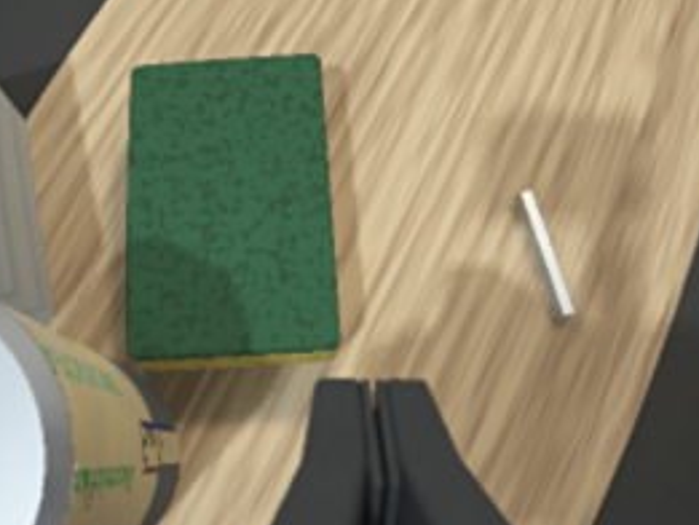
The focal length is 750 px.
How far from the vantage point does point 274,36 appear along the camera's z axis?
0.898 ft

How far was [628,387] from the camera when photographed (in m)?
0.248

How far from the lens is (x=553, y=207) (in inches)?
10.34

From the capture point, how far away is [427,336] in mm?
249

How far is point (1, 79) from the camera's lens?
26.5 centimetres

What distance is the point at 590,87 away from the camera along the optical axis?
27.6 centimetres

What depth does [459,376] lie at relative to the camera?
0.806ft

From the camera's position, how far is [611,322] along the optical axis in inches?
9.97

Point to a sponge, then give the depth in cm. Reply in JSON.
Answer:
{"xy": [228, 215], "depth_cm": 22.2}
